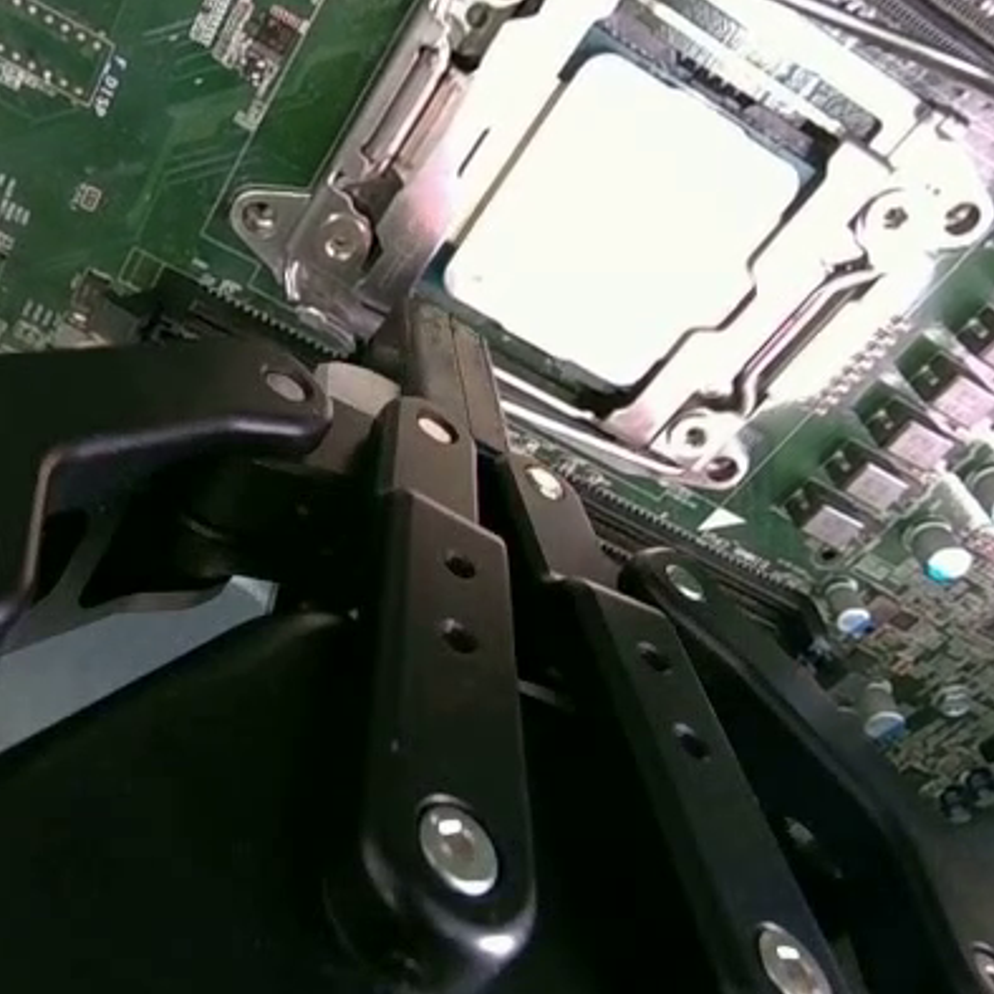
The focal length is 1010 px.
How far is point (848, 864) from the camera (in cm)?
9.0
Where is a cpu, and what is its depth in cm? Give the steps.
Location: (624, 223)
Opposite edges: (546, 352), (708, 108)
Span in pixels = sqrt((708 - 546)^2 + (352 - 108)^2) = 293 px
Real span ≈ 4.3 cm
Distance = focal length * real span / span in pixels = 1010 * 4.3 / 293 = 14.8 cm
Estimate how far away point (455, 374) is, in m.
0.14
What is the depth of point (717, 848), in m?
0.07
